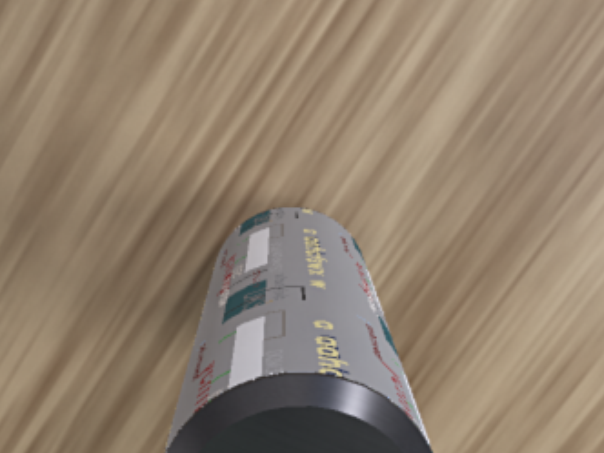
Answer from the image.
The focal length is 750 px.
depth to the can at <295, 410> ... 13 cm
the spot at <543, 406> z-depth ... 28 cm
sensor-to-spot at <372, 342> distance ... 16 cm
